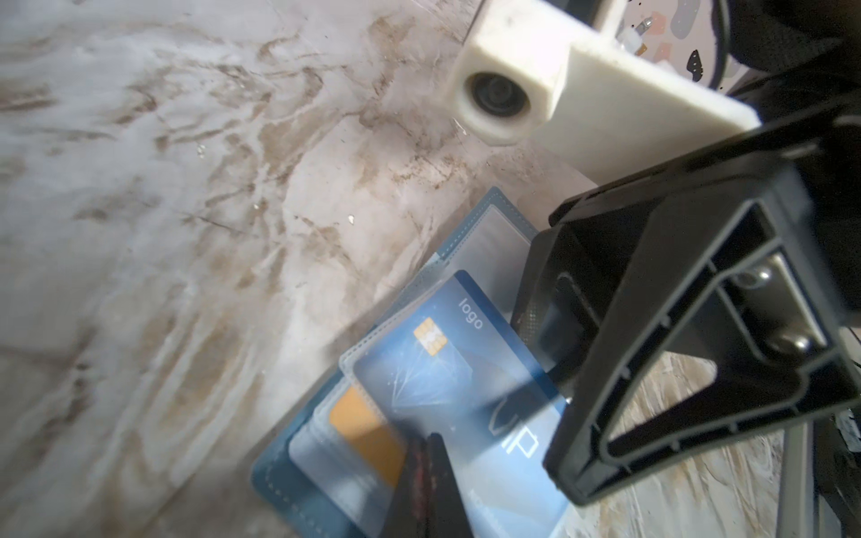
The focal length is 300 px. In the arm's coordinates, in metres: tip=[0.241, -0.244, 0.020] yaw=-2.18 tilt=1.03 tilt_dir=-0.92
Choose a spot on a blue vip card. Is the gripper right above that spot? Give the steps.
Blue vip card: pixel (447, 373)
Spot straight below the gripper: (410, 451)
Error right in the image: about 0.004 m
Error up in the image: about 0.022 m
Image right, in the arm's axes = (cos(yaw), sin(yaw)) = (cos(-2.18), sin(-2.18)) = (-0.572, -0.820)
Image up, in the arm's axes = (-sin(yaw), cos(yaw)) = (0.820, -0.572)
Move = error right * image right + error up * image up = 0.004 * (-0.572, -0.820) + 0.022 * (0.820, -0.572) = (0.016, -0.016) m
New position = tip + move = (0.241, -0.244) + (0.016, -0.016) = (0.257, -0.260) m
Distance to move = sqrt(0.016^2 + (-0.016)^2) = 0.023 m
Lined up (within 0.02 m)? 0.023 >= 0.02, so no
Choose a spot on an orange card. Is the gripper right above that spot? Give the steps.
Orange card: pixel (367, 431)
Spot straight below the gripper: (410, 451)
Error right in the image: about -0.020 m
Error up in the image: about 0.006 m
Image right, in the arm's axes = (cos(yaw), sin(yaw)) = (cos(-2.18), sin(-2.18)) = (-0.572, -0.820)
Image up, in the arm's axes = (-sin(yaw), cos(yaw)) = (0.820, -0.572)
Move = error right * image right + error up * image up = -0.020 * (-0.572, -0.820) + 0.006 * (0.820, -0.572) = (0.016, 0.013) m
New position = tip + move = (0.241, -0.244) + (0.016, 0.013) = (0.257, -0.231) m
Distance to move = sqrt(0.016^2 + 0.013^2) = 0.021 m
Lined up (within 0.02 m)? 0.021 >= 0.02, so no
